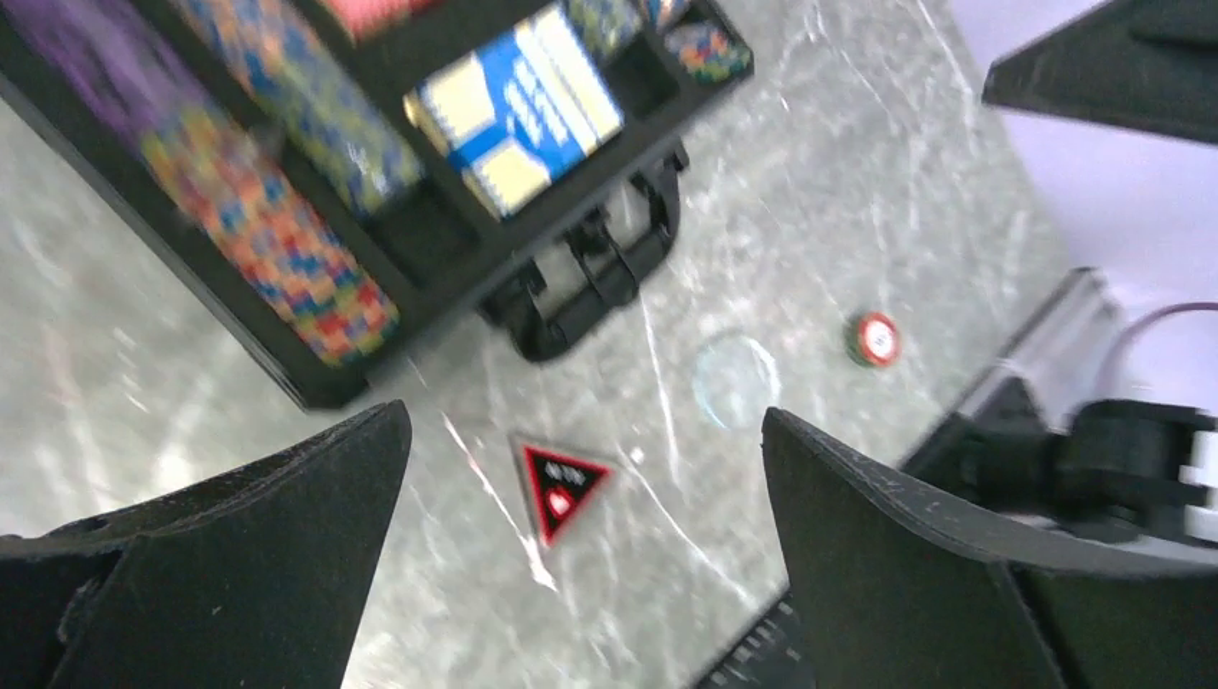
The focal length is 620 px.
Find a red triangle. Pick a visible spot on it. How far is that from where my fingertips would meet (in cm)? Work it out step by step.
Where the fingertips would meet: at (581, 421), depth ≈ 14.9 cm
Red triangle: at (565, 480), depth ≈ 34.7 cm
Forward = object depth - fingertip depth = 34.7 - 14.9 = 19.8 cm
Right of the fingertips ≈ -1.7 cm
Down from the fingertips ≈ 5.6 cm
Total distance = √(forward² + right² + down²) = √(19.8² + (-1.7)² + 5.6²) = 20.6 cm
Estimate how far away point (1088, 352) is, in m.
0.605
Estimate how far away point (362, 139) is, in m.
0.262
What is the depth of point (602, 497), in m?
0.362
